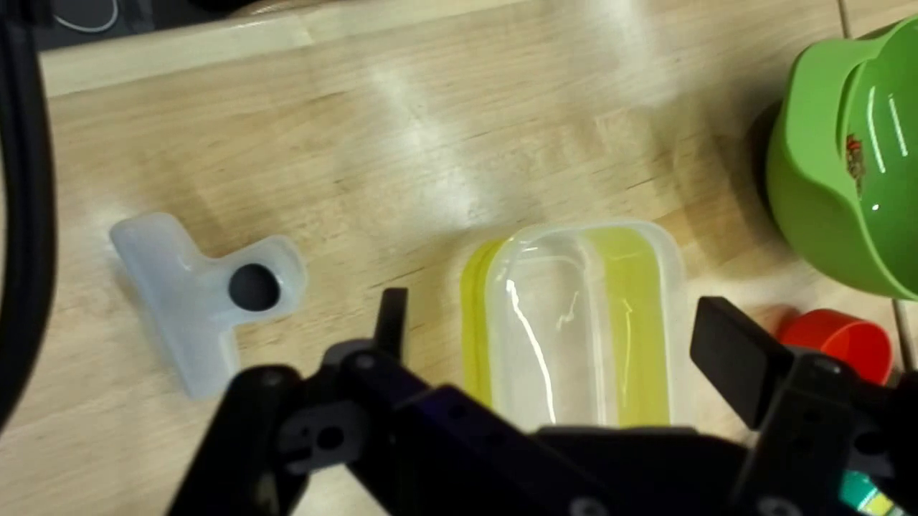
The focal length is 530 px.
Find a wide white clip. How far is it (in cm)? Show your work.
Pixel: (172, 293)
Edge pixels: (149, 317), (296, 250)
Size in the image = √((296 - 149)² + (317 - 250)²) = 162 px
Actual size ≈ 7.0 cm
Distance from the camera = focal length · actual size / size in the image = 530 · 7.0 / 162 = 22.9 cm
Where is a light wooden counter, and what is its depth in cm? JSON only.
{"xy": [430, 143], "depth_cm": 29.9}
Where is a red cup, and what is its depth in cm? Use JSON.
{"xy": [839, 343], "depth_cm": 40.1}
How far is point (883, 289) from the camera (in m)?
0.331
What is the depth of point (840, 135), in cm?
30.2
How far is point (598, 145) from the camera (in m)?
0.343
